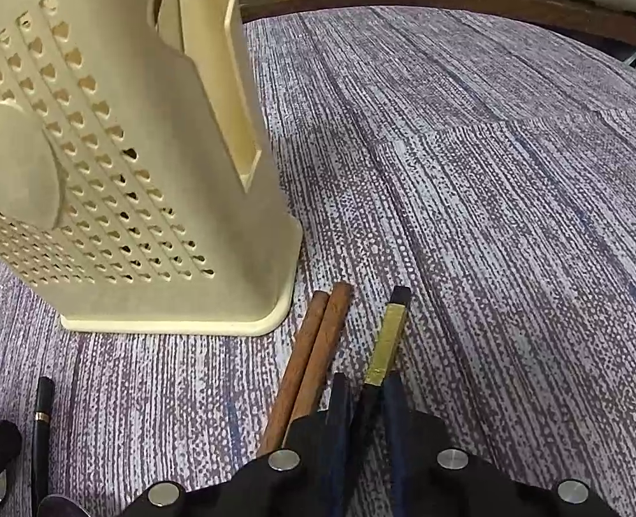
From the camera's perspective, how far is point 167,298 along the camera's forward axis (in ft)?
0.46

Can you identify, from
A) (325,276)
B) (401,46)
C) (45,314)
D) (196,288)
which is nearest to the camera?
(196,288)

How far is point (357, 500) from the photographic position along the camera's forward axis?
0.10 m

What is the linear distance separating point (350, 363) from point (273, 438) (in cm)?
3.8

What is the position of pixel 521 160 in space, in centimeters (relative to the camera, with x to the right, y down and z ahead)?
(10.6, -5.4, 18.4)

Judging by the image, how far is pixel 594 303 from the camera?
0.410 ft

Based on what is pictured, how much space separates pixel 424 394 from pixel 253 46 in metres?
0.39

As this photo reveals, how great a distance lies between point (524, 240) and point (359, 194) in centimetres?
8.0

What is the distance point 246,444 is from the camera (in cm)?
12.2

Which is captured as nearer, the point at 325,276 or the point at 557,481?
the point at 557,481

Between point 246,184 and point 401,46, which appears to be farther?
point 401,46

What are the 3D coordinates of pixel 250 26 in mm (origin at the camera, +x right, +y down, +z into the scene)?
(-97, -306, 448)

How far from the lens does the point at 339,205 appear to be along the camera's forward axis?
18.7 centimetres

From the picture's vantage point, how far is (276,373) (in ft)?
0.45

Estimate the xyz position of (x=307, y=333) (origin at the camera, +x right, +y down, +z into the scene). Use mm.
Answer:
(-4, 27, 140)

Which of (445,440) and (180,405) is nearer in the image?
(445,440)

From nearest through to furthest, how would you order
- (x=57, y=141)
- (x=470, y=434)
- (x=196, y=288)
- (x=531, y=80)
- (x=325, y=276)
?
(x=57, y=141), (x=470, y=434), (x=196, y=288), (x=325, y=276), (x=531, y=80)

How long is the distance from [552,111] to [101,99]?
0.25m

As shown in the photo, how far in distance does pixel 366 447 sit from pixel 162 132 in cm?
10.7

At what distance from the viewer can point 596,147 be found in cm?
18.2

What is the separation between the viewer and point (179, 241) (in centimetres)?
11.1

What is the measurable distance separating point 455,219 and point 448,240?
1.3 cm

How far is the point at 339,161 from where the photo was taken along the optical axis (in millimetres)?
208
